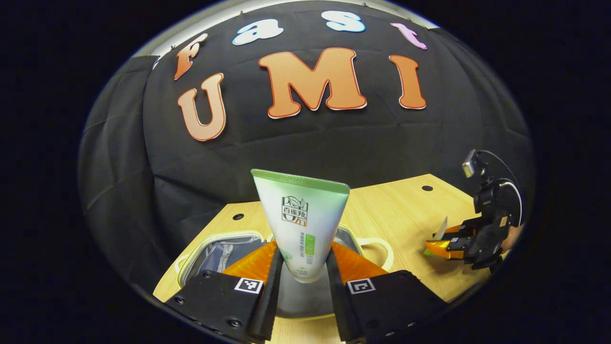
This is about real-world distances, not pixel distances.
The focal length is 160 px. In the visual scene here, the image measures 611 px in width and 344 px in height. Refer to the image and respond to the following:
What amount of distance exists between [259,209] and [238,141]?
1.128 feet

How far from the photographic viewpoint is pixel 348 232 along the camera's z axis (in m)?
0.349

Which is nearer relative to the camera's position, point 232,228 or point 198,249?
point 198,249

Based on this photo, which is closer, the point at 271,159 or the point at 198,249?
the point at 198,249

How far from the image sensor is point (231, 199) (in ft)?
2.286

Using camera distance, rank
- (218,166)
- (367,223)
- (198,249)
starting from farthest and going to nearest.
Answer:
(218,166) → (367,223) → (198,249)

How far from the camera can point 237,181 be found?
0.656m

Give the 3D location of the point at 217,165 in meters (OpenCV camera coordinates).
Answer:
(-0.397, -0.047, 0.617)

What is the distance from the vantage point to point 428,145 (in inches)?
22.58

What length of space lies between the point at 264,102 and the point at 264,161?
27.0 centimetres

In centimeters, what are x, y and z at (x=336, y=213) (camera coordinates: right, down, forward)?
(1.8, 2.5, 8.2)

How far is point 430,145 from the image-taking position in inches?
22.49

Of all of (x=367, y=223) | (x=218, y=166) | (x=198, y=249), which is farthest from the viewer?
(x=218, y=166)

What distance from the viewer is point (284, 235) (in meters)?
0.094

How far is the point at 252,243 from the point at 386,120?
2.313 ft

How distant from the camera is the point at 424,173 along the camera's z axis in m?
0.643

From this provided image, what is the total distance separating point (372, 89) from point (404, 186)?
0.516m

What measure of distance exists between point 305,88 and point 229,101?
303 millimetres

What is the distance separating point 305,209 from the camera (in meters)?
0.079

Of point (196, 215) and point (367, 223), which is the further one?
point (196, 215)

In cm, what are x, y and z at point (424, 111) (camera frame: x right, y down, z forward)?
(57.0, -34.2, 50.1)

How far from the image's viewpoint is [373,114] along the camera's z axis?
0.528 meters

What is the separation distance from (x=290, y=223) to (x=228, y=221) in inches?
23.83
